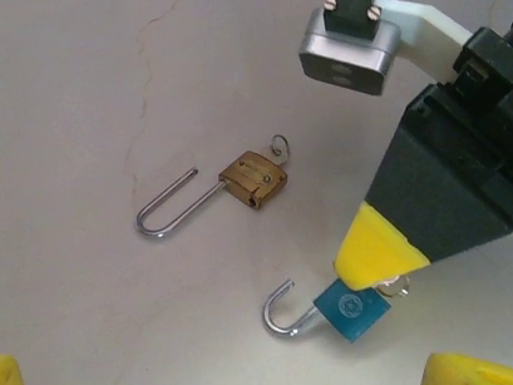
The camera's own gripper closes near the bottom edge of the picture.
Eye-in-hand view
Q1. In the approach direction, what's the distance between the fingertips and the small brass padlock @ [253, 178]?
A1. approx. 7.0 in

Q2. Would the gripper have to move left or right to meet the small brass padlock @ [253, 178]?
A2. right

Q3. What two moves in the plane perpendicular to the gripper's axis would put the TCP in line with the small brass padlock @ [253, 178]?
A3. 0.7 in to the right; 1.4 in down

